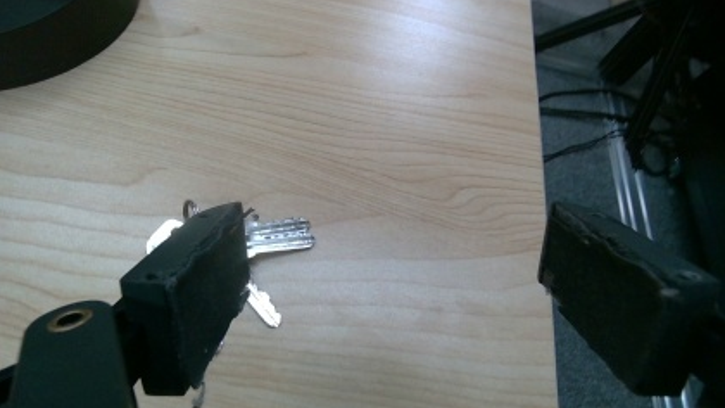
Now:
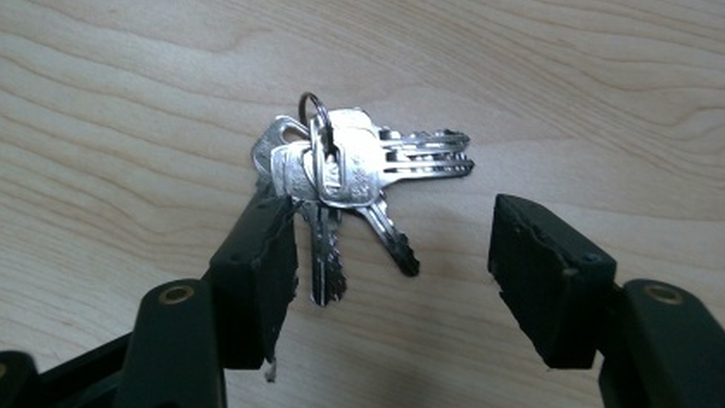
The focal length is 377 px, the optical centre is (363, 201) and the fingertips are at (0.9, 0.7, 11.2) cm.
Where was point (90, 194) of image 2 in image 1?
[3, 297]
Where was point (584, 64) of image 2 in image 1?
[382, 169]
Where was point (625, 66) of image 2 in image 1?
[408, 168]
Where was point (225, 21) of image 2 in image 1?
[132, 165]
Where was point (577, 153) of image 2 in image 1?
[387, 223]
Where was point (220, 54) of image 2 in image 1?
[127, 186]
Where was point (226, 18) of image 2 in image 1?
[134, 163]
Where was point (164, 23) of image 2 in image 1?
[87, 170]
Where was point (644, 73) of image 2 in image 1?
[421, 171]
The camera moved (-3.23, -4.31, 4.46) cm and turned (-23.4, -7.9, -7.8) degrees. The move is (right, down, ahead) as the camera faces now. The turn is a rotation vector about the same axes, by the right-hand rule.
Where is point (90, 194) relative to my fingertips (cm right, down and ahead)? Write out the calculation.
In image 1: (3, 297)
Lens distortion: small
Without the rotation = (3, 297) rotated by (23.4, 7.9, 7.8) degrees = (91, 97)
Parallax in y = 97 - 194 = -97 px
Pixels from centre = 97 - 201 = -104 px
Depth = (focal length * move down - pixels from centre * move ahead) / parallax = (377 * (-4.31) - (-104) * 4.46) / (-97) = (-1624.87 - (-463.84)) / (-97) = -1161.03 / (-97) = 12.0 cm
Right of the camera = (x - centre x) * depth / focal length = (90 - 363) * 12.0 / 377 = -8.7 cm
Down from the camera = (y - centre y) * depth / focal length = (194 - 201) * 12.0 / 377 = -0.2 cm
From the fingertips = (right, down, depth) - fingertips = (-8.7, -0.2, 12.0) - (0.9, 0.7, 11.2) = (-9.6, -0.9, 0.8) cm
Would the fingertips close on that exact spot? no
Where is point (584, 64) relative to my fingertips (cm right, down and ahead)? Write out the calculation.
In image 1: (382, 169)
Lens distortion: small
Without the rotation = (382, 169) rotated by (23.4, 7.9, 7.8) degrees = (458, 4)
Parallax in x = 458 - 584 = -126 px
Pixels from centre = 458 - 363 = 95 px
Depth = (focal length * move right - pixels from centre * move ahead) / parallax = (377 * (-3.23) - 95 * 4.46) / (-126) = (-1217.71 - 423.7) / (-126) = -1641.41 / (-126) = 13.0 cm
Right of the camera = (x - centre x) * depth / focal length = (584 - 363) * 13.0 / 377 = 7.6 cm
Down from the camera = (y - centre y) * depth / focal length = (64 - 201) * 13.0 / 377 = -4.7 cm
From the fingertips = (right, down, depth) - fingertips = (7.6, -4.7, 13.0) - (0.9, 0.7, 11.2) = (6.7, -5.4, 1.8) cm
Would the fingertips close on that exact spot? no
